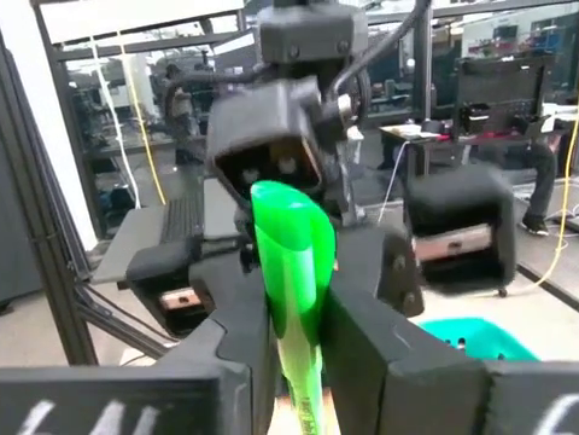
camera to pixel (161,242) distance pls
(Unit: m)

1.17 m

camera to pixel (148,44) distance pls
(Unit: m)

3.31 m

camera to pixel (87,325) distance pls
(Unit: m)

0.61 m

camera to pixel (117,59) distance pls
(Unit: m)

3.29 m

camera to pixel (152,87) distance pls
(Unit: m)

3.39 m

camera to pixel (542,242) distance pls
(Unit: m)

3.02 m

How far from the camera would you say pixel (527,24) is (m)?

3.43 m

